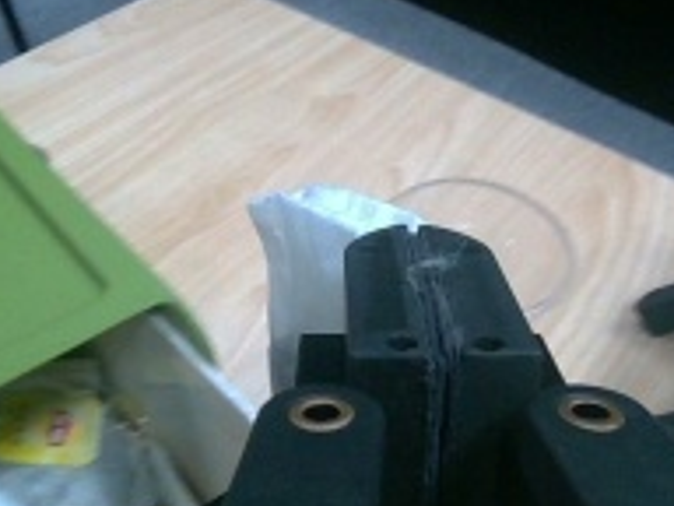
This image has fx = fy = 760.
<question>what depth is the spot at 272,493 at
[a] 12.9 centimeters [b] 3.0 centimeters [c] 6.2 centimeters</question>
<answer>c</answer>
<question>Say the depth of the spot at 254,22.
[a] 54.8 centimeters [b] 116.1 centimeters</question>
<answer>a</answer>
<question>Taking depth into account, what's the distance between the spot at 461,451 and the spot at 26,388?
[a] 20.4 centimeters [b] 88.5 centimeters [c] 54.2 centimeters [d] 33.2 centimeters</question>
<answer>a</answer>
<question>Can you estimate how far the spot at 254,22 is from the spot at 272,493?
[a] 25.0 centimeters [b] 52.2 centimeters [c] 12.0 centimeters</question>
<answer>b</answer>
<question>Is the spot at 219,416 further away from the camera than the spot at 26,388?
[a] No [b] Yes</question>
<answer>a</answer>
<question>I'd like to know how much farther the spot at 587,216 is than the spot at 461,451 from where the camera is.
[a] 34.6 centimeters [b] 75.4 centimeters [c] 15.9 centimeters</question>
<answer>a</answer>
<question>Find the depth of the spot at 426,367.
[a] 8.1 centimeters [b] 4.5 centimeters</question>
<answer>a</answer>
<question>How far are the spot at 219,416 and the spot at 426,367 from each other?
[a] 23.9 centimeters [b] 12.9 centimeters</question>
<answer>b</answer>
